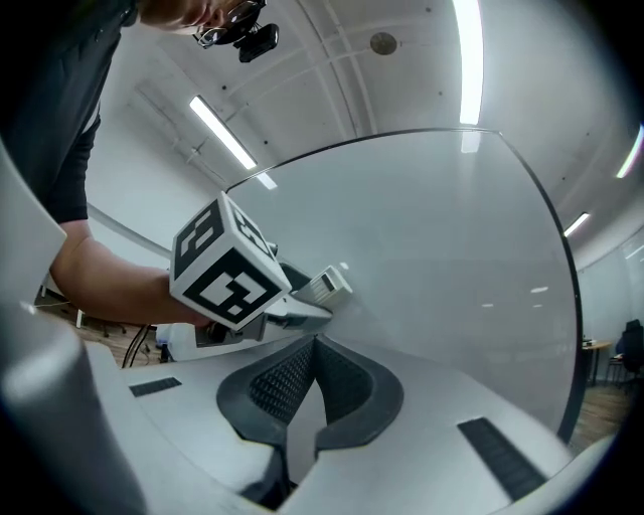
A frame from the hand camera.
What's the range from the camera to the surface at x=186, y=288 (cm)? Just the number. Answer: 7.6
Is it the case that the surface at x=288, y=245 is closer to the camera than the surface at x=451, y=327? Answer: No
Who is nearer to the camera, the surface at x=227, y=162 or the surface at x=363, y=214? Answer: surface at x=363, y=214
Quick one: depth of the surface at x=335, y=223 (cm)? Just the number. Answer: 32.7
Tell me the distance from the camera to the surface at x=389, y=174. Answer in cm. Just the number. Answer: 32.4
Now find how far the surface at x=227, y=162 is from the surface at x=363, y=214. Answer in cm. Just the number. Answer: 322.0
How far off is the surface at x=335, y=223 from the surface at x=389, y=174 (cm)? Just the number. Answer: 18.5
